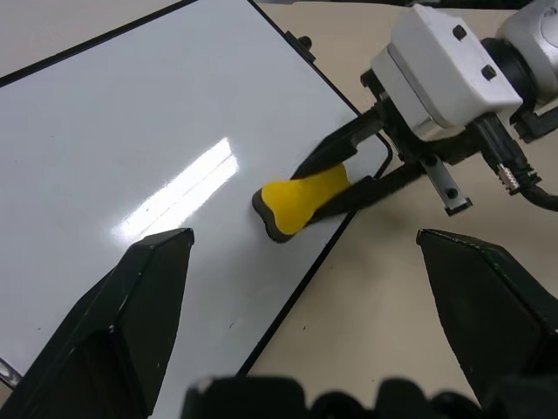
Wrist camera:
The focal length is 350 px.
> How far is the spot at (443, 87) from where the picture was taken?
Maybe 5.3 in.
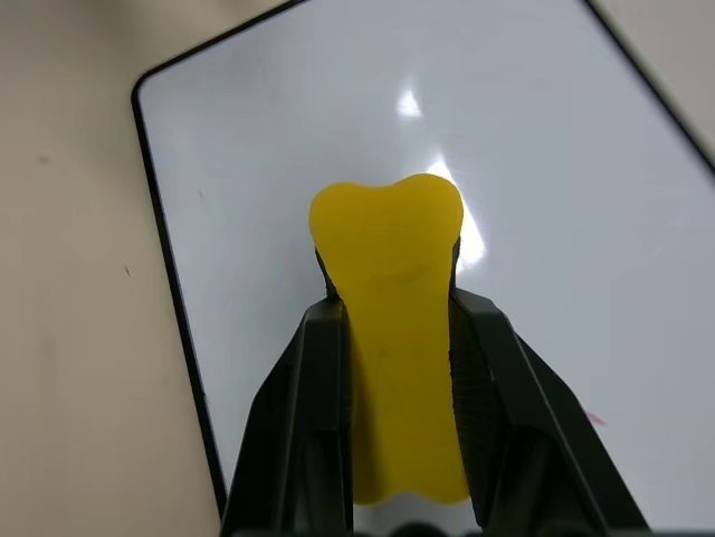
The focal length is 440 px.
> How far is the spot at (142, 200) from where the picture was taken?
Maybe 7.6 in.
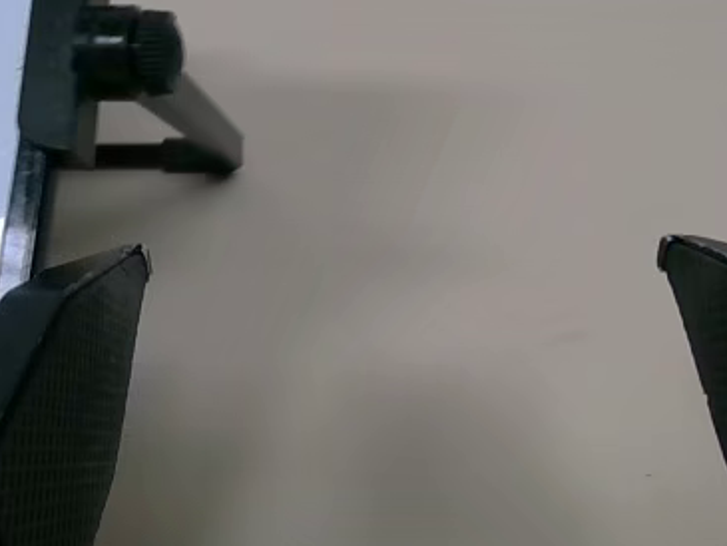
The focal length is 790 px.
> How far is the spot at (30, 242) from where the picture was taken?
Maybe 4.9 in.
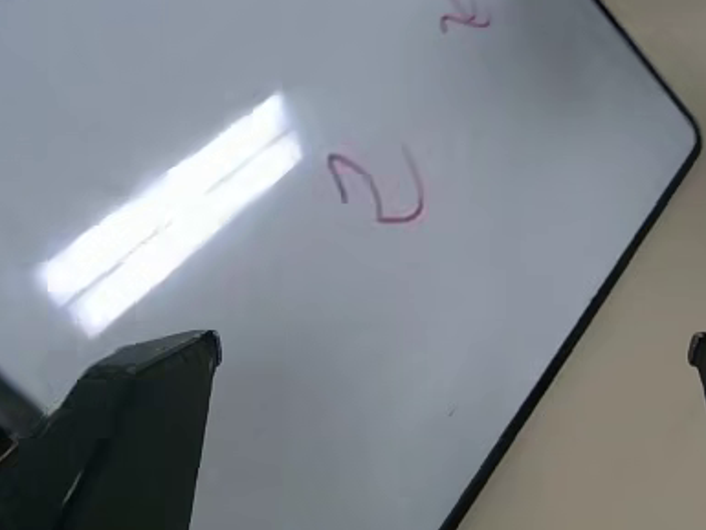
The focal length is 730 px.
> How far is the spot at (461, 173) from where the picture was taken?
Maybe 10.1 in.
